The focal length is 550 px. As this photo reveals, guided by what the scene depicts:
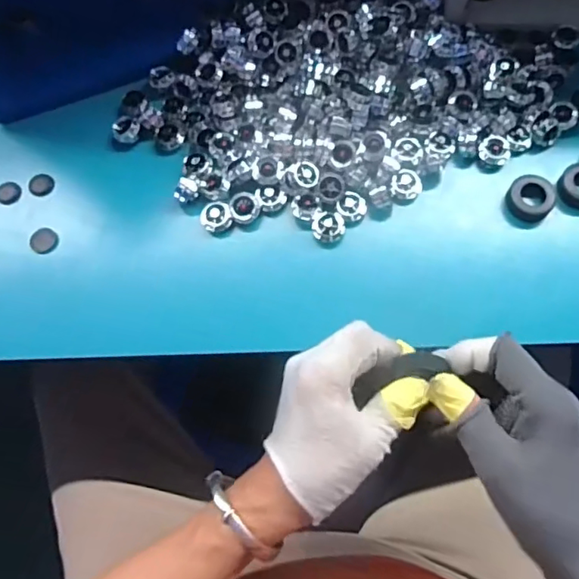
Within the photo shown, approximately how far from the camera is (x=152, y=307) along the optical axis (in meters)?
0.461

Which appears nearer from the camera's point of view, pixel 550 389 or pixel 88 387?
pixel 550 389

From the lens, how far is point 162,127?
1.587 feet

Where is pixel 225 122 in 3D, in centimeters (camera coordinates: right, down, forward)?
(-5.6, -15.2, 47.6)

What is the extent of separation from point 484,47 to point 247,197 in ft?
0.824

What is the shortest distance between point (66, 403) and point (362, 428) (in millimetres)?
406

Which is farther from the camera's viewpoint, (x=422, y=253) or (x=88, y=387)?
(x=88, y=387)

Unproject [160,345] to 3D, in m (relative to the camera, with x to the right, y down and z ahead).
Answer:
(-0.101, 0.041, 0.457)

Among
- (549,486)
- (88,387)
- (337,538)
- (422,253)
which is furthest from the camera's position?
(88,387)

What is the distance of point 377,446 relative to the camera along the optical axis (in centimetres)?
35.2

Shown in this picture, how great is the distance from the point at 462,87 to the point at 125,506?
535 mm

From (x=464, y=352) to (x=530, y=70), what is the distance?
0.276 m

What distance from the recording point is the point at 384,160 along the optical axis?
0.443 m

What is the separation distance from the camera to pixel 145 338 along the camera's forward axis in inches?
17.95

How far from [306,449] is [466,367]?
11.5 centimetres

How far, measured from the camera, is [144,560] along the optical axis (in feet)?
1.226

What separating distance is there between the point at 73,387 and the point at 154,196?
269 millimetres

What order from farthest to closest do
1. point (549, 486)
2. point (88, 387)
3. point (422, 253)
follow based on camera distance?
point (88, 387)
point (422, 253)
point (549, 486)

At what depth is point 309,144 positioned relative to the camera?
44.0 centimetres

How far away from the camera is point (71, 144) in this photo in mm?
497

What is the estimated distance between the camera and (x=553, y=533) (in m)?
0.320

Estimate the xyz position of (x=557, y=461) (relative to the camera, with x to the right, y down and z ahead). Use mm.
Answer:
(160, 99, 325)

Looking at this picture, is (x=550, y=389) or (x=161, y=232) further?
(x=161, y=232)
